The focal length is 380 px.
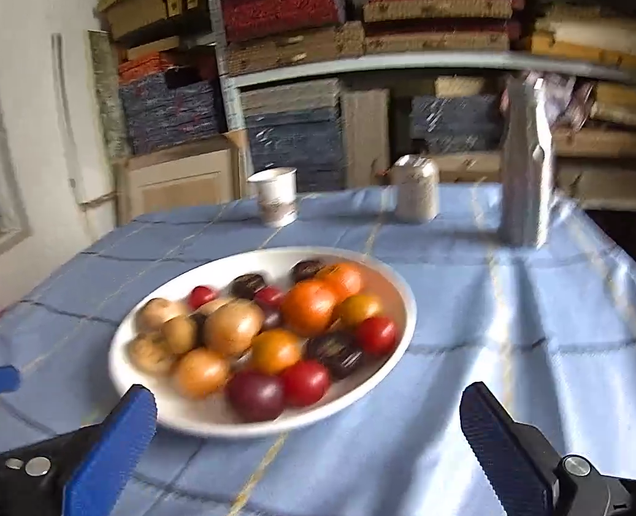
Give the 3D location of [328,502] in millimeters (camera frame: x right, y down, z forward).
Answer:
(7, 138, 182)

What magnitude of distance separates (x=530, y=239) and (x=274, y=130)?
121.9 centimetres

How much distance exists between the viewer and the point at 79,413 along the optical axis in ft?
0.845

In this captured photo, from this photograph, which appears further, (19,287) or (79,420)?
(19,287)

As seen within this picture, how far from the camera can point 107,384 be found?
11.47 inches

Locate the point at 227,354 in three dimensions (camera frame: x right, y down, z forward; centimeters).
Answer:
(-6.4, 6.8, 25.7)

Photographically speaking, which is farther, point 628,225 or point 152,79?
point 152,79

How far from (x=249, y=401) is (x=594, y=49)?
150.7 cm

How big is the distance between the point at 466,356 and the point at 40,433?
14.28 inches

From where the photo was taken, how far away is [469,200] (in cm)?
59.8

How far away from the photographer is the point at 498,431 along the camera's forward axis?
0.265 feet

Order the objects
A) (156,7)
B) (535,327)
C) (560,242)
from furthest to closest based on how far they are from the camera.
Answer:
(156,7) → (560,242) → (535,327)

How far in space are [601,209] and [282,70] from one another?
1.333 m

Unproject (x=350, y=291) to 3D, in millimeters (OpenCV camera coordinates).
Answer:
(29, 29, 333)

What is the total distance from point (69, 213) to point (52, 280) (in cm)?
107.8

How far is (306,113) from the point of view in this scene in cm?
139.8

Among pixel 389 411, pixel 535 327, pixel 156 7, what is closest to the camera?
pixel 389 411

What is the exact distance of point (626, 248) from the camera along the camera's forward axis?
115.9 cm

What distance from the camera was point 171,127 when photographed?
5.186ft

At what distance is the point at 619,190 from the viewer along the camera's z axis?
1.067 meters

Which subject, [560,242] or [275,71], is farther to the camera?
[275,71]

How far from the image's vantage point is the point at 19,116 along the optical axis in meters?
1.072

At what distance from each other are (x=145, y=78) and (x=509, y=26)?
1.586 m
